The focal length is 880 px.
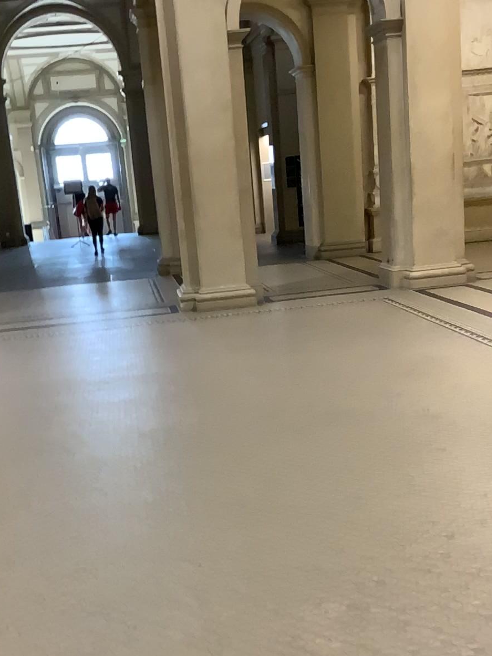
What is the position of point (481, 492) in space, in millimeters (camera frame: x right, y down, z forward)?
(1091, 769, 4090)

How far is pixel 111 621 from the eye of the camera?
313 centimetres

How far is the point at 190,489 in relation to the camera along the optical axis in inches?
174

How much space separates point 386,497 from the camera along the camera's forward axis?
412 cm

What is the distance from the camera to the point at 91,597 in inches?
131

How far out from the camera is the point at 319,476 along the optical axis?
4464 mm

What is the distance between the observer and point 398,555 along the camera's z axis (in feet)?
11.5

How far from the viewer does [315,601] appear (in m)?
3.17

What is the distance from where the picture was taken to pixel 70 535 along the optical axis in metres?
3.95

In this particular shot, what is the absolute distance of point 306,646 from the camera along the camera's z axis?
2853 mm
